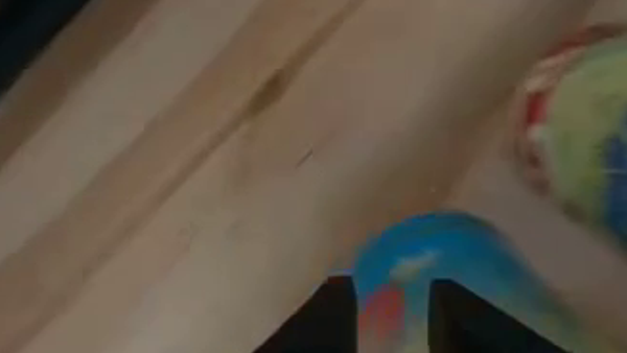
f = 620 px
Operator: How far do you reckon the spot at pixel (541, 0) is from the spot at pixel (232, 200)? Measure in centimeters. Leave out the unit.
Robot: 13.8
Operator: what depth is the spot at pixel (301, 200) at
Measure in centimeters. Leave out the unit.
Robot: 24.2
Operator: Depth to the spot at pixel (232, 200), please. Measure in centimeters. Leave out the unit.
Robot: 24.0
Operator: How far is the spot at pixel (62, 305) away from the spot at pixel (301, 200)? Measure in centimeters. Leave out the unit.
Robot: 10.3
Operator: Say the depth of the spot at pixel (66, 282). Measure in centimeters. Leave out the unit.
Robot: 24.4
